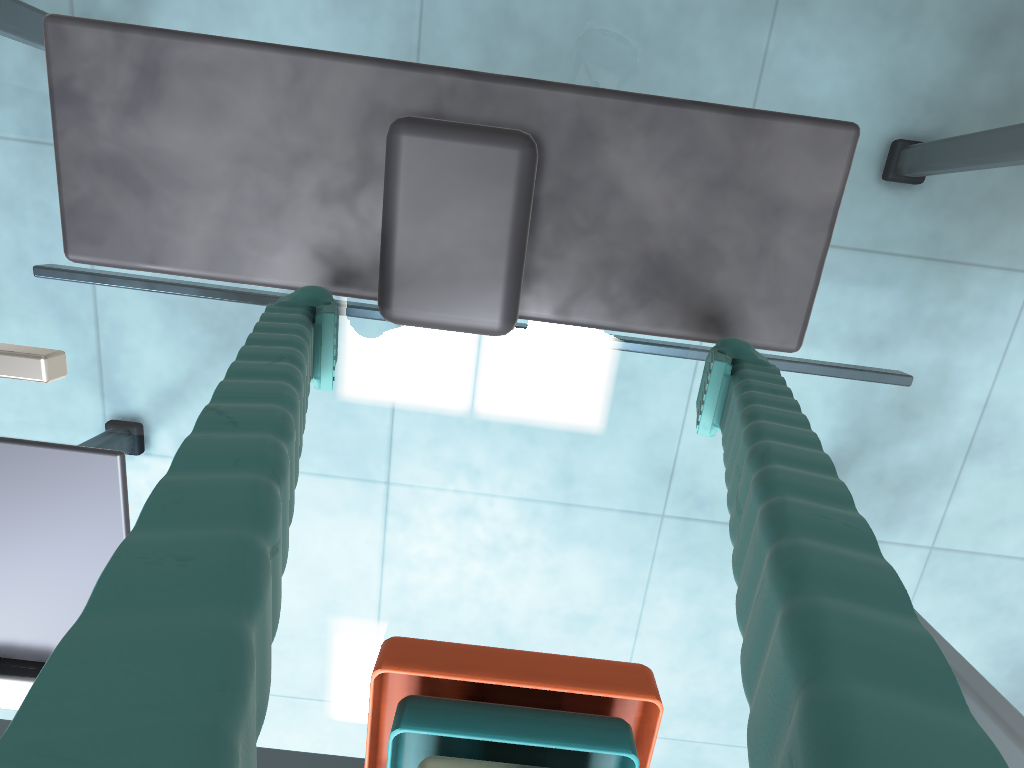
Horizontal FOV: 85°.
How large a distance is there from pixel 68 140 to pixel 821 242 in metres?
0.42

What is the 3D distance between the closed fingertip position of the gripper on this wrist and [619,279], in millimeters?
76

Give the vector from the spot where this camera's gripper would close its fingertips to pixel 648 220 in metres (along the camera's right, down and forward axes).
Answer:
(0.072, -0.076, 0.013)

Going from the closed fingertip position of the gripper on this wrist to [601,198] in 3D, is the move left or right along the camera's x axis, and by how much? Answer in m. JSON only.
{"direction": "right", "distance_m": 0.045}

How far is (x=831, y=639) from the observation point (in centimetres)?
8.3

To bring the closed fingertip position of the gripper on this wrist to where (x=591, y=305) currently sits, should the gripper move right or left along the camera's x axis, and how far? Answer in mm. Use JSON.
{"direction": "right", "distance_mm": 42}

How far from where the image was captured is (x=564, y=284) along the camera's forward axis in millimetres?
326

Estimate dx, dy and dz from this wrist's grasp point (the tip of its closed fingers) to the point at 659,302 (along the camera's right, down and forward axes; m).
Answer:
(0.081, -0.032, 0.026)

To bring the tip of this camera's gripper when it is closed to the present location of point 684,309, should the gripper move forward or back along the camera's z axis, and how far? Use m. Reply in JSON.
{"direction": "forward", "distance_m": 0.027}

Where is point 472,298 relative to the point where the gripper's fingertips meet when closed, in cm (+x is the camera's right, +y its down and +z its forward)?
(-2.6, -3.1, 0.3)

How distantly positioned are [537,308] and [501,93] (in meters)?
0.12

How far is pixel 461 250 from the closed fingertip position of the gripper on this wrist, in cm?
6.4

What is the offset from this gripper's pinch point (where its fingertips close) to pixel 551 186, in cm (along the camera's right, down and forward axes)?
(1.7, -9.4, 0.9)

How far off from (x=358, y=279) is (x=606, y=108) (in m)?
0.17

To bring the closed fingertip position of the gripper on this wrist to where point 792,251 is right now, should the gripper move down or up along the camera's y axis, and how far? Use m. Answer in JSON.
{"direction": "up", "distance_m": 0.060}

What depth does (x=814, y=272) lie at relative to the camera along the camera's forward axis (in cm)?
32.3

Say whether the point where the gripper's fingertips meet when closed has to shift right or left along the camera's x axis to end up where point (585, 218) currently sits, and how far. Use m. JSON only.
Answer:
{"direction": "right", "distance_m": 0.036}

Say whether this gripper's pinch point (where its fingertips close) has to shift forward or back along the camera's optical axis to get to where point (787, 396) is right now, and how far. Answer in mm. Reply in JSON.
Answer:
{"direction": "back", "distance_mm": 80}

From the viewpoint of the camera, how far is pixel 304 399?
196mm

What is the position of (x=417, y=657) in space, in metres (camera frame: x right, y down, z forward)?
(-0.065, 0.189, 0.390)
